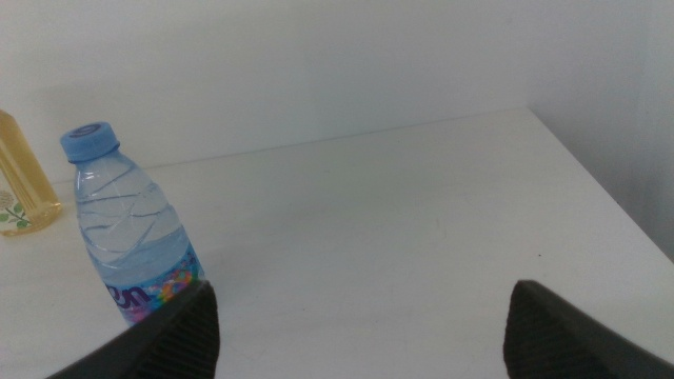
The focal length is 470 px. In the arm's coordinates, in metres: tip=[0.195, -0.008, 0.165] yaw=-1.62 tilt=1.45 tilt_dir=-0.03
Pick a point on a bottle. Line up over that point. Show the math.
Bottle: pixel (137, 241)
Spot straight below the gripper: below the image
Error right in the image ≈ -0.156 m
Error up in the image ≈ 0.181 m
Image right, in the arm's axes = (cos(yaw), sin(yaw)) = (cos(-1.62), sin(-1.62)) = (-0.049, -0.999)
Image up, in the arm's axes = (-sin(yaw), cos(yaw)) = (0.999, -0.049)
Move = error right * image right + error up * image up = -0.156 * (-0.049, -0.999) + 0.181 * (0.999, -0.049) = (0.188, 0.147) m
Goal = tip + move = (0.195, -0.008) + (0.188, 0.147) = (0.383, 0.139) m
Distance to move = sqrt(0.188^2 + 0.147^2) = 0.239 m
Lined up before moving (within 0.02 m)? 0.239 >= 0.02, so no
